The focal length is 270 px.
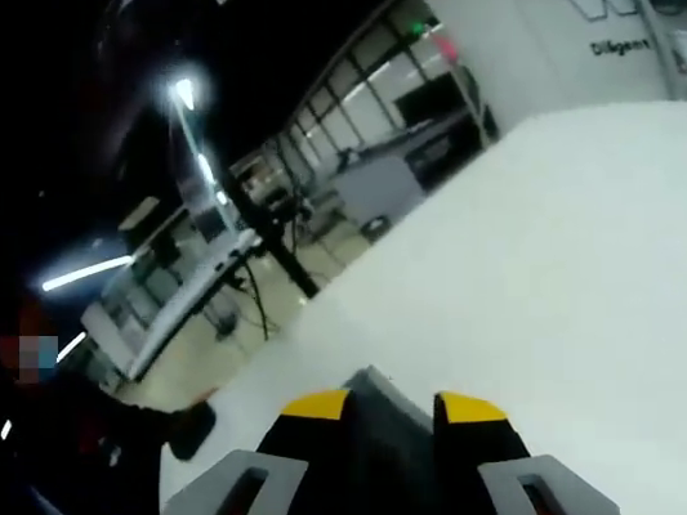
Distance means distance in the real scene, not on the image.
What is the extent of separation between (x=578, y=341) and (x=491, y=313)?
0.074 m

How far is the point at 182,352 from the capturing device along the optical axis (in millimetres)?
3019

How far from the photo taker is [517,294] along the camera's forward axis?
179 mm

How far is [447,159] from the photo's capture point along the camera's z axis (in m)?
1.943

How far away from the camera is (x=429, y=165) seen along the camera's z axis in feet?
6.178

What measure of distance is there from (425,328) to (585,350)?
0.131 metres

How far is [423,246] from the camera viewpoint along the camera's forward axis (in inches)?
13.29

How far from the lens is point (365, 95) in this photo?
3.714 metres

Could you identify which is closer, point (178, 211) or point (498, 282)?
point (498, 282)

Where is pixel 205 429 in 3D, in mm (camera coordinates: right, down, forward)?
(-185, 210, 263)

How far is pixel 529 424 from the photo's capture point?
99mm

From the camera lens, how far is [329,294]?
15.19 inches

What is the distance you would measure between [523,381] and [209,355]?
10.654ft

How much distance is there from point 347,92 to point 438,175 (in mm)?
2981

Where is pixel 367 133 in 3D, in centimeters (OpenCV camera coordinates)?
(35.1, -208.1, 422.3)

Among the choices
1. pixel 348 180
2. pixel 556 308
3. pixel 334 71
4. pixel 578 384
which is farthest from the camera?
pixel 334 71

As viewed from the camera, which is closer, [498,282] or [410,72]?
[498,282]

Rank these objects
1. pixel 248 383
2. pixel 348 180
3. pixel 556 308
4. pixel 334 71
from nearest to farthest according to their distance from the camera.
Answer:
pixel 556 308 < pixel 248 383 < pixel 348 180 < pixel 334 71

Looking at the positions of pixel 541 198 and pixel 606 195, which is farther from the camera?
pixel 541 198

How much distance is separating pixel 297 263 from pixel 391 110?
12.317 feet

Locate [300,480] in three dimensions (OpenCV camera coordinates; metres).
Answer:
(-0.013, 0.055, 0.051)

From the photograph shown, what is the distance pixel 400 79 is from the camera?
3.056m

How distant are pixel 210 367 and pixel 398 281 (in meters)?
2.972
